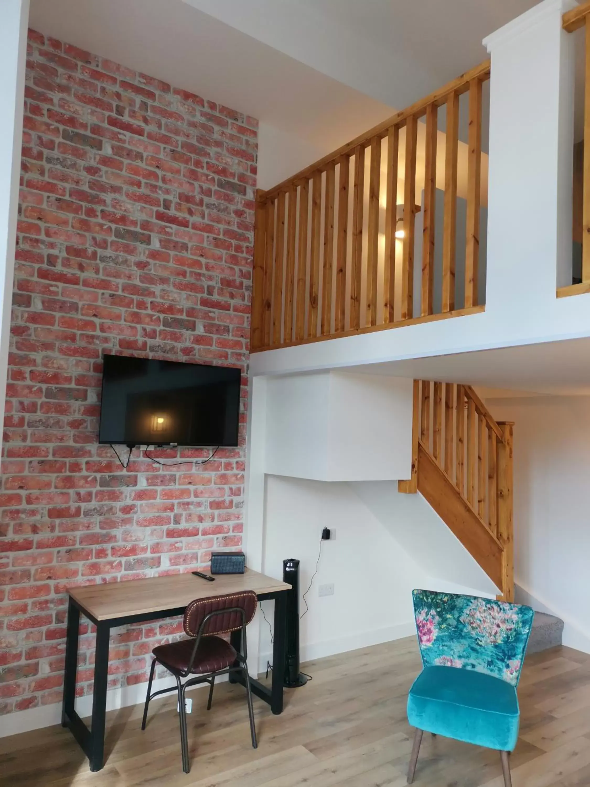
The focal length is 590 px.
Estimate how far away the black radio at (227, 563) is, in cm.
362.3
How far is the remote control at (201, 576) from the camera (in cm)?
349.4
